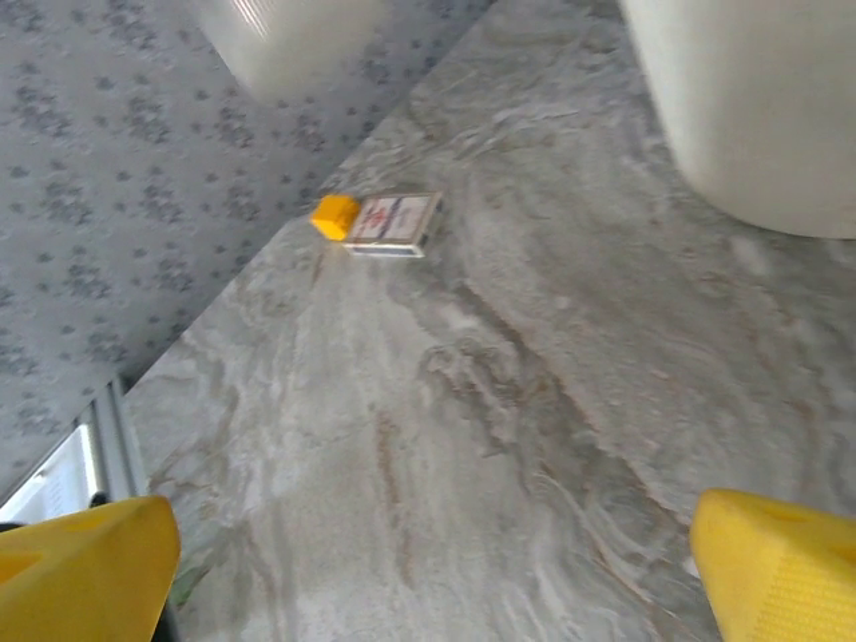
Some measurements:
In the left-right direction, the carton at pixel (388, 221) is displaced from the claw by 1.4 inches left.
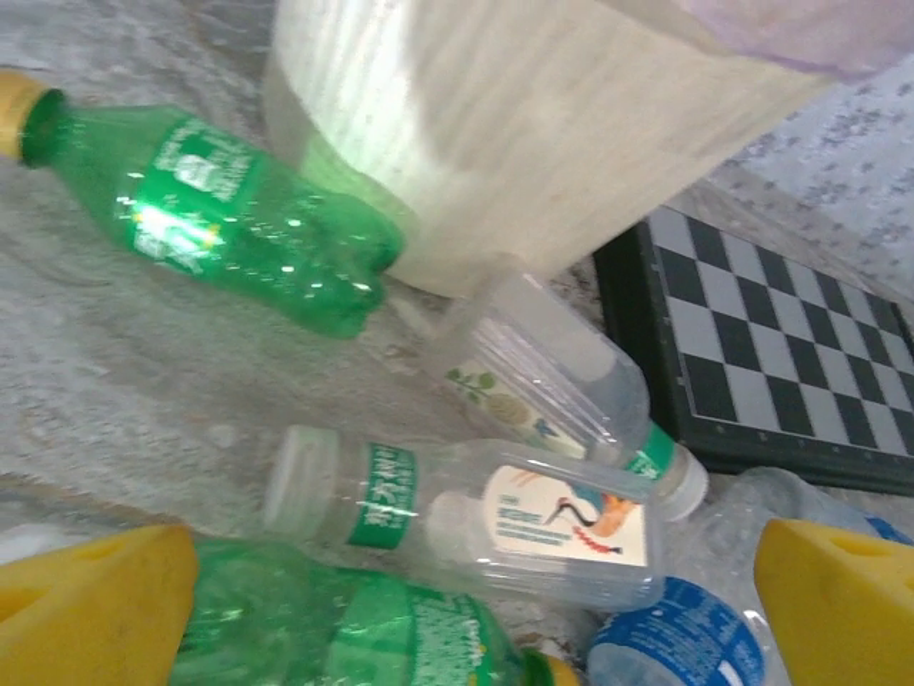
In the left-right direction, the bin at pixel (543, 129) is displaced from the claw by 1.0 inches right.
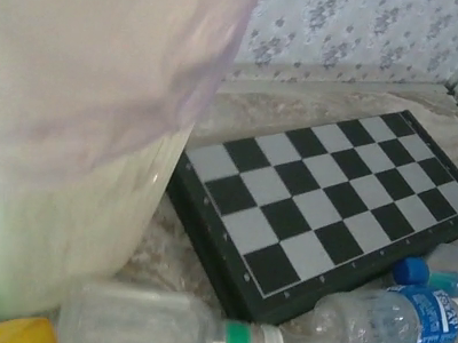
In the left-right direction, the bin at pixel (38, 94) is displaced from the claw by 3.2 inches left.
